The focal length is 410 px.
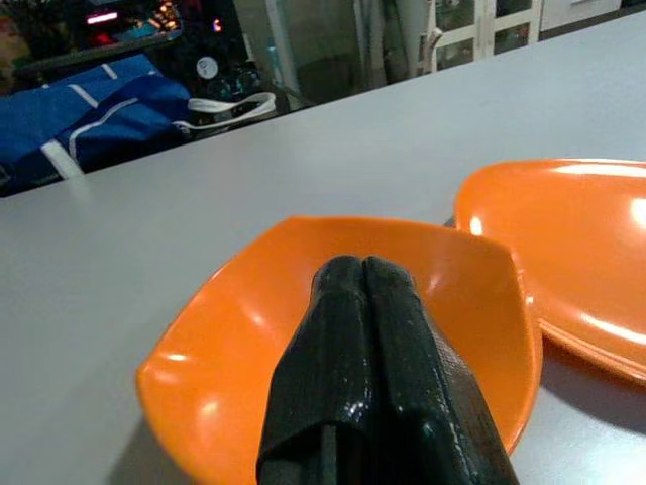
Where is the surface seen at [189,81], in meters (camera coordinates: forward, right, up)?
(0.932, -0.313, 0.371)

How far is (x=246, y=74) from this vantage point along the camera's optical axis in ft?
3.026

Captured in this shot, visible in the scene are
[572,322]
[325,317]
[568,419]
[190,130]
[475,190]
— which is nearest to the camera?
[325,317]

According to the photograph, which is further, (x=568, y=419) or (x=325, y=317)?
(x=568, y=419)

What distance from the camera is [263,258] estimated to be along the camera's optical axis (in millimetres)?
271

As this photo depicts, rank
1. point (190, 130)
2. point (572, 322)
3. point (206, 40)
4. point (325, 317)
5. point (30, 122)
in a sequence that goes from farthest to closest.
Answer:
point (206, 40) > point (190, 130) > point (30, 122) > point (572, 322) > point (325, 317)

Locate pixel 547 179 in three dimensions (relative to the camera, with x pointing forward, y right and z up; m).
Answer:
(0.356, 0.192, 0.056)

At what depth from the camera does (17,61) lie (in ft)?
3.097

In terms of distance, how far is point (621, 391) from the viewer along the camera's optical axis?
0.663 feet

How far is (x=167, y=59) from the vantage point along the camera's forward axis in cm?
91.7

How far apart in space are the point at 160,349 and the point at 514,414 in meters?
0.163

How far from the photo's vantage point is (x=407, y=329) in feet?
0.220

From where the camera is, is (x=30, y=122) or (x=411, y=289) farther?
(x=30, y=122)

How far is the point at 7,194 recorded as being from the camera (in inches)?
26.56

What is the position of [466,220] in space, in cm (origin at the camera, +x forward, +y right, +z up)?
(30.9, 10.5, 1.8)

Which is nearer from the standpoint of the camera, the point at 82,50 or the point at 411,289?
the point at 411,289

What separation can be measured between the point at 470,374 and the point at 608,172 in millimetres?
366

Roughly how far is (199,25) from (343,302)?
3.996ft

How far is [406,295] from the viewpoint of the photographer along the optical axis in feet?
0.248

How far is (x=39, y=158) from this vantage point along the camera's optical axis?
2.026ft

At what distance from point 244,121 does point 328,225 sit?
1.751ft

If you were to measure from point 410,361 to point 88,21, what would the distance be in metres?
1.265

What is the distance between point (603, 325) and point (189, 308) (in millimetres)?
234
